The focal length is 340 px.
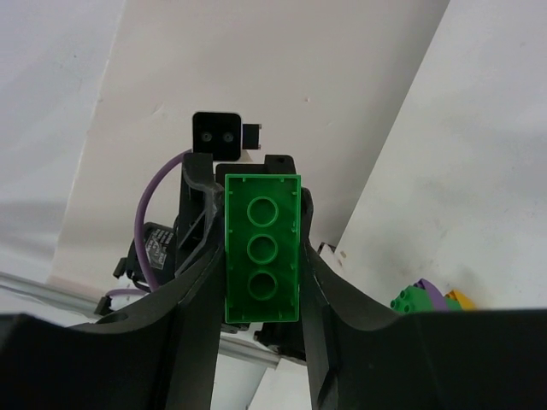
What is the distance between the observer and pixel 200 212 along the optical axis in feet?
0.76

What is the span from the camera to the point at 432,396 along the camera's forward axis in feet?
0.10

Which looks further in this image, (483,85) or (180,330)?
(483,85)

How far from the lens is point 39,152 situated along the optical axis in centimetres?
69.8

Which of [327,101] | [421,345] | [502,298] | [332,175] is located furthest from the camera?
[332,175]

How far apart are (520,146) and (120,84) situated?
638 millimetres

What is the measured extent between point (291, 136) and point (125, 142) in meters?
0.33

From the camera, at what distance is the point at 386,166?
0.62 metres

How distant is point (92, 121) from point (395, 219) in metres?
0.58

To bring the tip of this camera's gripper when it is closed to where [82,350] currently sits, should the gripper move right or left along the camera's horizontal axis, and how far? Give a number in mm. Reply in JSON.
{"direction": "left", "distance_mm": 20}

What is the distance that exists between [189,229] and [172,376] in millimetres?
157

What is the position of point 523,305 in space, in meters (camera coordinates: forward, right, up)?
(0.281, 0.209, -0.082)

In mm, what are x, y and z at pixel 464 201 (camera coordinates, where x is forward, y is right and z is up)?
(391, 221, 7)

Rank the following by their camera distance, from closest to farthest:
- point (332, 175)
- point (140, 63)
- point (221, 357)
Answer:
1. point (140, 63)
2. point (332, 175)
3. point (221, 357)

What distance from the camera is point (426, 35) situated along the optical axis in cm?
68.0

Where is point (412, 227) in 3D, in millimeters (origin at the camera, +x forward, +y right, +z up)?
(474, 193, -28)

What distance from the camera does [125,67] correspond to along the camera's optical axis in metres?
0.63

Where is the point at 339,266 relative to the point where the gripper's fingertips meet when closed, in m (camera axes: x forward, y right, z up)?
(0.515, 0.132, -0.098)

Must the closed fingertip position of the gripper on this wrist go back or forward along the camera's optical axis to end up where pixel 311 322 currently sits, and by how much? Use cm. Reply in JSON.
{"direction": "back", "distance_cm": 5.2}

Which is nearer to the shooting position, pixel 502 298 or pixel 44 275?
pixel 502 298

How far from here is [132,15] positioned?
60.7 centimetres

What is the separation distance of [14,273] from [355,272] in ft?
2.48

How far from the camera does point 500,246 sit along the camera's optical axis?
0.32 meters

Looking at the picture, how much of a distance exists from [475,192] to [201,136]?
308mm

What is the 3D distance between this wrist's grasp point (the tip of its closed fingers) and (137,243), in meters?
0.18

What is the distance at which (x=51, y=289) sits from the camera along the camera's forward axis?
0.71m

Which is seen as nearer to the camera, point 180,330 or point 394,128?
point 180,330
